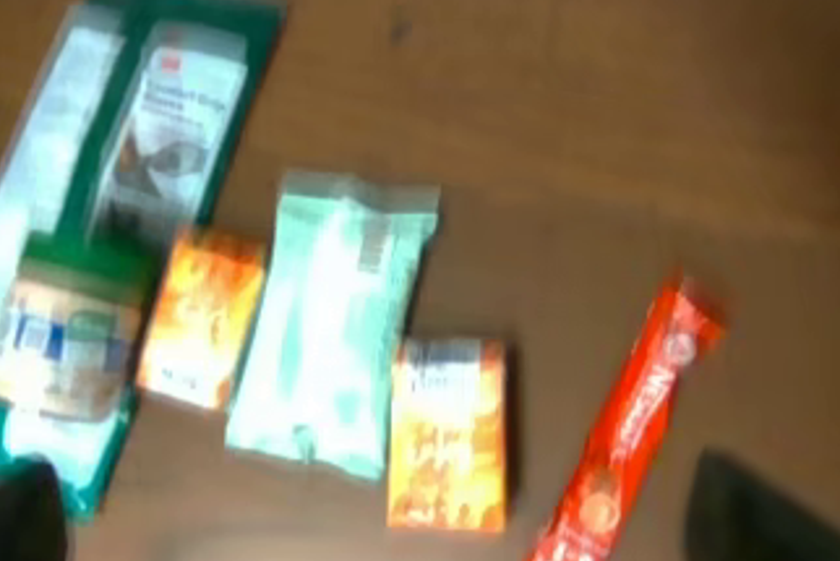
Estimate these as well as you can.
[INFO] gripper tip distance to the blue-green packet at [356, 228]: 337 millimetres.
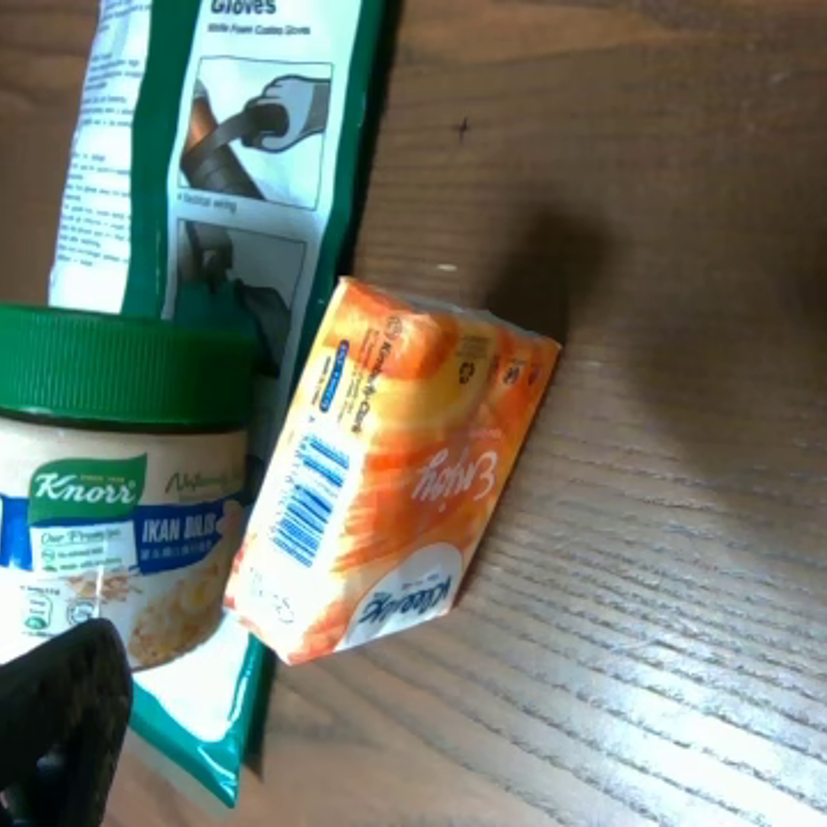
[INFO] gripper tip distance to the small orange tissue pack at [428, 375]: 58 millimetres.
